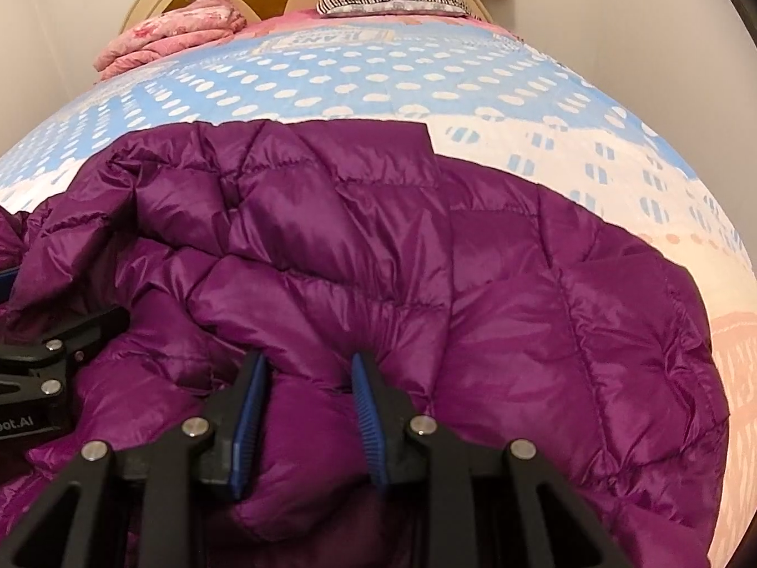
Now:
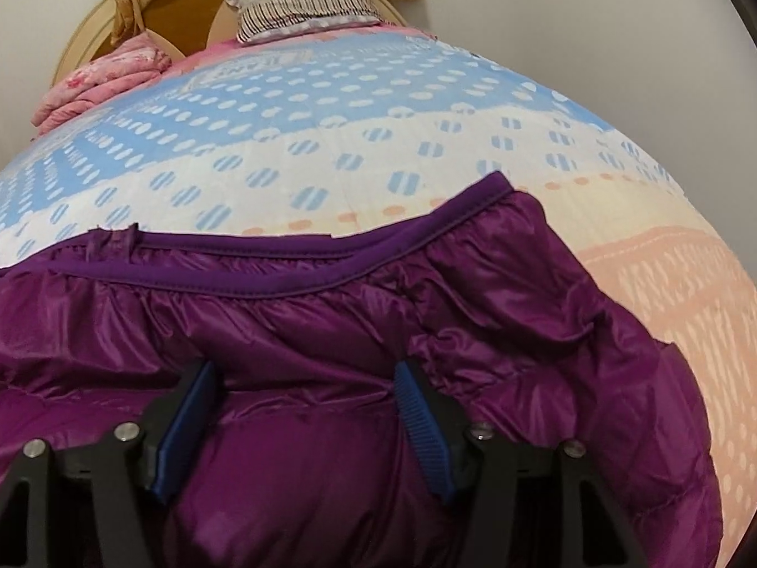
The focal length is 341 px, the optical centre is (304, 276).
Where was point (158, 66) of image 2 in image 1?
[231, 26]
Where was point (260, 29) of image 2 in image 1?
[341, 2]
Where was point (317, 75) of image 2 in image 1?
[398, 57]
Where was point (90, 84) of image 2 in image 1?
[159, 35]
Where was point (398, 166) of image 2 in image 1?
hidden
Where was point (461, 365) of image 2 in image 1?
hidden
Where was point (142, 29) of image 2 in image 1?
out of view
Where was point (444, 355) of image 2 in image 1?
hidden
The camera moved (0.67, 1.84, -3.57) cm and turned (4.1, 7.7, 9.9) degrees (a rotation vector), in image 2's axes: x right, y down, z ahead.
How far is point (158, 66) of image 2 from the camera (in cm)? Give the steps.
Match in image 1: (231, 26)
Lens distortion: too large to triangulate
Depth by eye ≈ 105.2 cm
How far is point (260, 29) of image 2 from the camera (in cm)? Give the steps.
Match in image 1: (341, 2)
Lens distortion: too large to triangulate
Depth by eye ≈ 103.8 cm
